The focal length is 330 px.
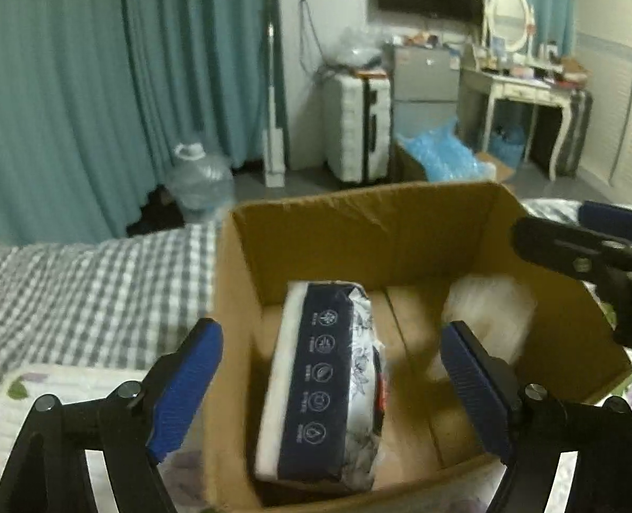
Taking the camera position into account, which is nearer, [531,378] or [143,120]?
[531,378]

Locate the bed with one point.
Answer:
(67, 273)

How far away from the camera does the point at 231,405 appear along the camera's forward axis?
0.470ft

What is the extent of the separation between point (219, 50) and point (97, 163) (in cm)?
92.2

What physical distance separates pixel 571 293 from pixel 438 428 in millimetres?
129

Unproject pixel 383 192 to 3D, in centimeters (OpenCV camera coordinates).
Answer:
(4.7, -4.5, 22.2)

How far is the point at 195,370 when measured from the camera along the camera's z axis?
9.2 cm

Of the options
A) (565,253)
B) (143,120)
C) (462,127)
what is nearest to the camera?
(565,253)

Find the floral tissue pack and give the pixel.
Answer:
[321, 384]

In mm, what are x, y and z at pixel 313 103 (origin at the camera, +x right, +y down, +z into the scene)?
(-23, -901, 1774)

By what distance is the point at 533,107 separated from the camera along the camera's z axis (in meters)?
1.76

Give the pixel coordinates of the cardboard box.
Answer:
(247, 283)

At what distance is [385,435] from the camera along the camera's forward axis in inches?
7.76

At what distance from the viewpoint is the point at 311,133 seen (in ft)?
6.19

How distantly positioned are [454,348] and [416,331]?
0.532ft

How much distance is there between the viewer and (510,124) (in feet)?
5.96

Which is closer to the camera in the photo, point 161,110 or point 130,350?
point 130,350

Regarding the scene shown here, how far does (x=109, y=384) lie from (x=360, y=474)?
0.20 metres

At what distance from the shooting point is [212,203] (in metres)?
1.37

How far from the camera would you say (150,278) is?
1.019 feet
